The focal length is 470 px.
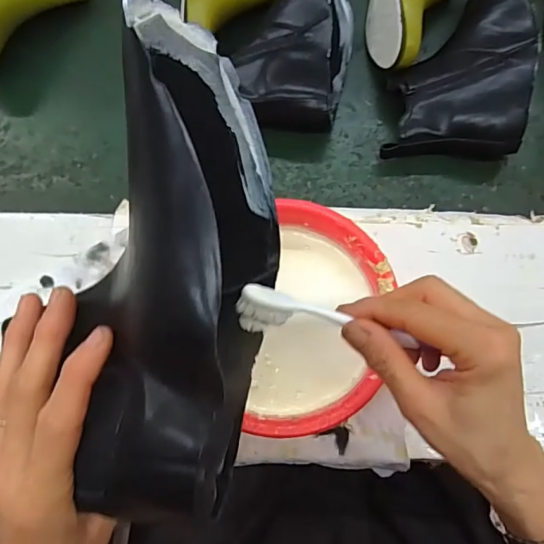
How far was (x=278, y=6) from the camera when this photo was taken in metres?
0.57

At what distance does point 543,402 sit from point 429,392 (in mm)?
246

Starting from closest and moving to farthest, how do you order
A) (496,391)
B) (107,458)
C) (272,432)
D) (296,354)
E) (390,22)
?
(107,458), (496,391), (272,432), (296,354), (390,22)

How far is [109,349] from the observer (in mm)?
221

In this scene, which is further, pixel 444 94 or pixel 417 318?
pixel 444 94

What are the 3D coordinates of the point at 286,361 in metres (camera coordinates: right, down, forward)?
(0.013, 0.077, 0.396)

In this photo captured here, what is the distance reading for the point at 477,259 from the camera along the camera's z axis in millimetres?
470

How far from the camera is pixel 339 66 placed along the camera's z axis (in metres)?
0.58

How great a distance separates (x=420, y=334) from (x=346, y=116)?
37.3 cm

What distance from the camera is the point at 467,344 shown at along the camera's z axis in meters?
0.25

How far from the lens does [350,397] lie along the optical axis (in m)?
0.36

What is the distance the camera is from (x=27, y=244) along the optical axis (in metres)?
0.47

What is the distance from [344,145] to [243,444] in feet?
1.15

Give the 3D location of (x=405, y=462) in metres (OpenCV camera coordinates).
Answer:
(0.122, 0.174, 0.419)

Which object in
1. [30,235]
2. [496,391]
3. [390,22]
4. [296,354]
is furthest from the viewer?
[390,22]

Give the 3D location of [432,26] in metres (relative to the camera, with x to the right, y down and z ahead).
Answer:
(0.210, -0.319, 0.612)

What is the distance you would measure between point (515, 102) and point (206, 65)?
15.52 inches

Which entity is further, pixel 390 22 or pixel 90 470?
pixel 390 22

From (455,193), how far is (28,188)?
480 mm

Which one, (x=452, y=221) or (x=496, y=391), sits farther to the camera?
(x=452, y=221)

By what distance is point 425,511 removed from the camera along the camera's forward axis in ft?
1.56

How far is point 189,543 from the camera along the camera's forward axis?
45.0 centimetres

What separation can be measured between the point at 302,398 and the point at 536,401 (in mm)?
228
